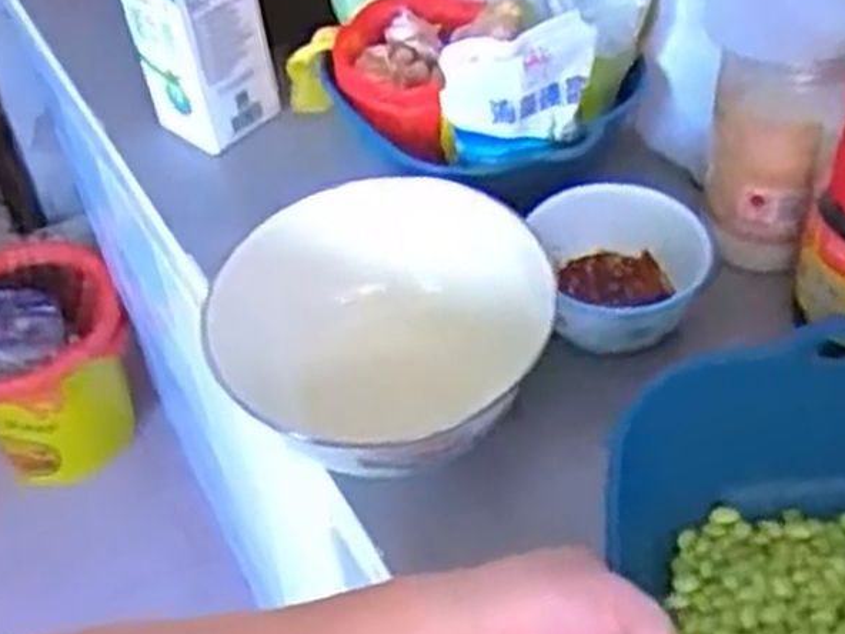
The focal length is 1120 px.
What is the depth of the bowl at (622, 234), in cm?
71.3
